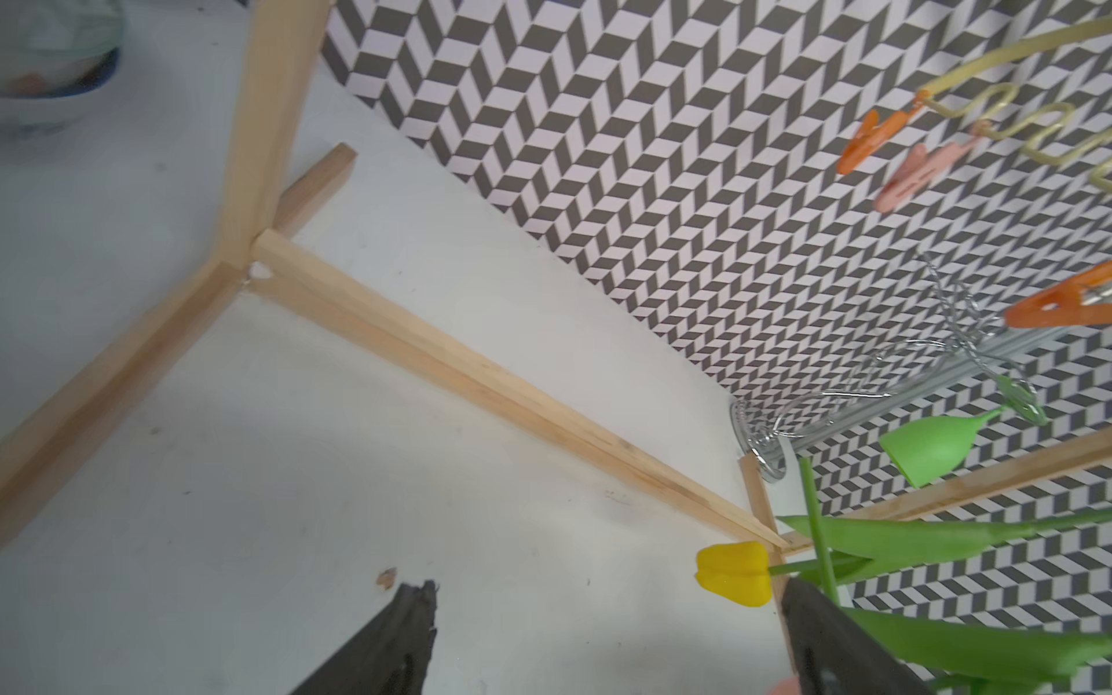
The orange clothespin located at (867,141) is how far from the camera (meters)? about 0.431 m
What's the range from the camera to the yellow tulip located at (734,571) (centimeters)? about 23.6 cm
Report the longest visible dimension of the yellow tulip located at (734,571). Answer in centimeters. about 4.3 cm
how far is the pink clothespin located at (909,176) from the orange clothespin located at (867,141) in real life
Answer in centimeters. about 7.9 cm
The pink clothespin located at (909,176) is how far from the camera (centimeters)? about 46.0 cm
